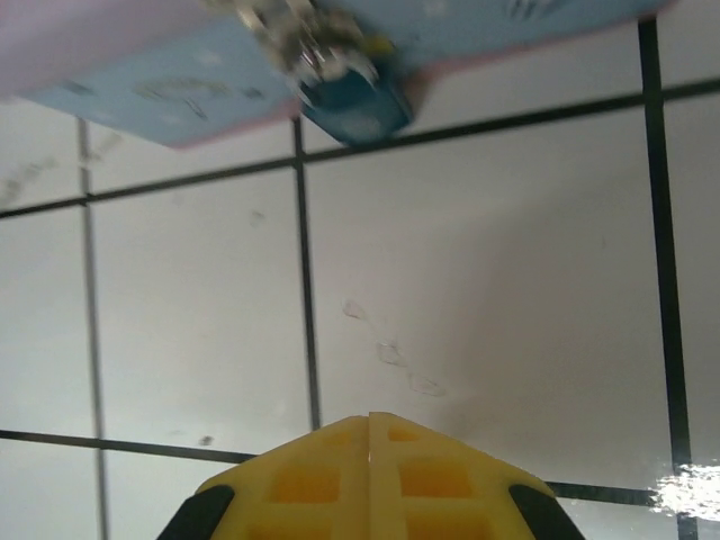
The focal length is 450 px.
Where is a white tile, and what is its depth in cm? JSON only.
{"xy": [43, 321], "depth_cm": 19.1}
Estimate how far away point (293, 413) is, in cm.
14.7
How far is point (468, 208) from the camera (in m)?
0.13
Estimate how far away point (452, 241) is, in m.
0.13
